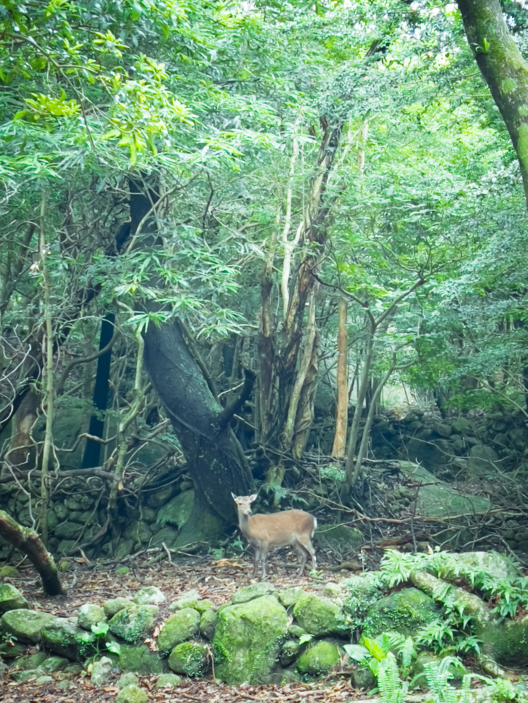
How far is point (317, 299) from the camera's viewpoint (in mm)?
11383

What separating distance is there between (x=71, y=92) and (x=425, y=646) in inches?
290

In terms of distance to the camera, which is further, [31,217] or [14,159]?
[31,217]

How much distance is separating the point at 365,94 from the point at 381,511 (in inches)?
251

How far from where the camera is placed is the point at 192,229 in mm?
7688

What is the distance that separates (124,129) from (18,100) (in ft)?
10.2

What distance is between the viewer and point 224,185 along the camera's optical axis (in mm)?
8711

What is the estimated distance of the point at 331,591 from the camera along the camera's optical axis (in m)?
6.23

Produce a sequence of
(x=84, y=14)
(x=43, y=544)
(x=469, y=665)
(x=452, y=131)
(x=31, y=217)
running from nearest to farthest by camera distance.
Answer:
(x=469, y=665)
(x=84, y=14)
(x=43, y=544)
(x=31, y=217)
(x=452, y=131)

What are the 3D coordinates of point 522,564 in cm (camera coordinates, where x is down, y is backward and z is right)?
(272, -774, 329)

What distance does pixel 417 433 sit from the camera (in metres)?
14.7

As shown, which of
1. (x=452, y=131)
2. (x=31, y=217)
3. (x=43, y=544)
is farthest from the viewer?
(x=452, y=131)

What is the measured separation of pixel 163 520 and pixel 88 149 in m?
5.90

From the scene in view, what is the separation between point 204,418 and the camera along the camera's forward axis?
29.8ft

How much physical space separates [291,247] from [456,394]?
4.66 m

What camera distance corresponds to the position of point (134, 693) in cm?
513

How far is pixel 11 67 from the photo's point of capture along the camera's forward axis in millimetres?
5078

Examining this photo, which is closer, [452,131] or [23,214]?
[23,214]

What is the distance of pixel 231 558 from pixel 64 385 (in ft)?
18.3

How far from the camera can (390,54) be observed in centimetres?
891

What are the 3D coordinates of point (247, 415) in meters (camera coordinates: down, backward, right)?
(1.18, -11.20, -0.31)

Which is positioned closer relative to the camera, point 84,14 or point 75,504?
point 84,14

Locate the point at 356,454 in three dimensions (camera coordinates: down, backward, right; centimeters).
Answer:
(206, -1214, 185)
